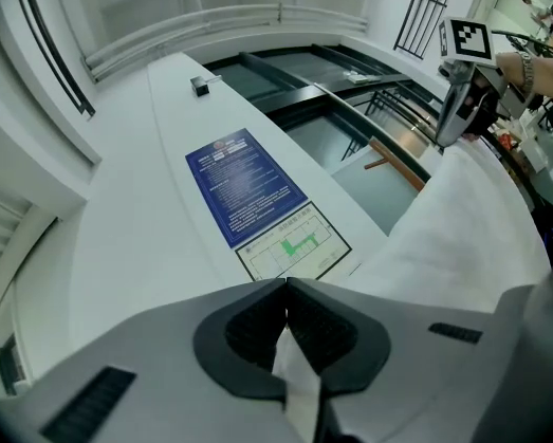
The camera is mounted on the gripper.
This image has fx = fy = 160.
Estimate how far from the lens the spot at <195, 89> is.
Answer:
0.750 m.
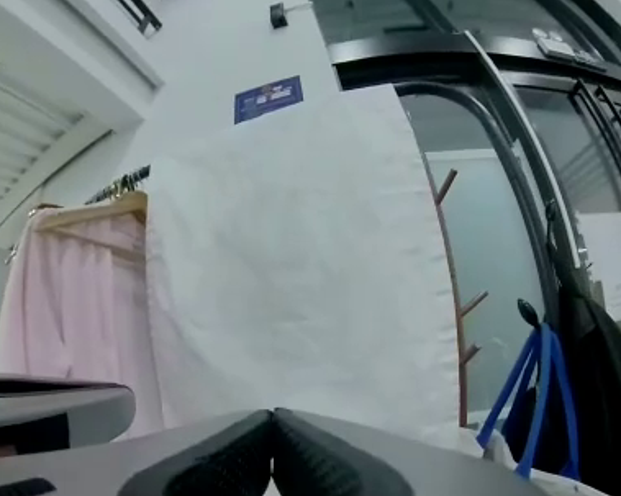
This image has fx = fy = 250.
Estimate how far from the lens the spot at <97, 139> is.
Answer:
1.288 m.
